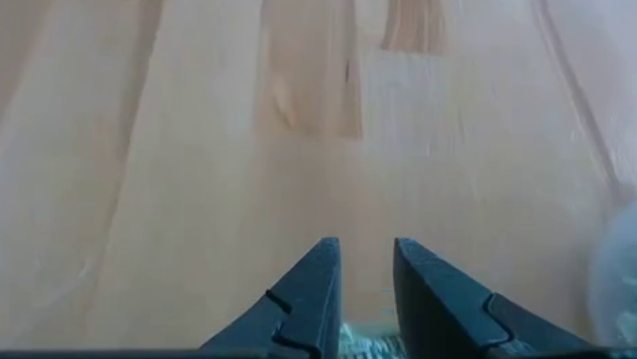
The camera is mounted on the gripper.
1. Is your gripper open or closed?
It is partly open, with a gap between the fingertips.
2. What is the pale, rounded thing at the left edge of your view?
The pale, rounded thing is at the right edge, not the left, and too little of it shows to say what it is.
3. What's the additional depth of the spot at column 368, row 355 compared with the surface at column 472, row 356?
About 6.7 cm.
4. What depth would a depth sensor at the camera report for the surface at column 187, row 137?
About 16.7 cm.
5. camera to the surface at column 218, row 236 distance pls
About 14.9 cm.
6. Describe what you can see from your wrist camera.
A light wooden surface with visible grain and seams fills most of the view. Two dark gripper fingers reach in from the bottom, with part of a green-and-white patterned thing showing between them. A pale, rounded, translucent-looking object is cut off at the right edge.
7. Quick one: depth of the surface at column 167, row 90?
About 17.8 cm.
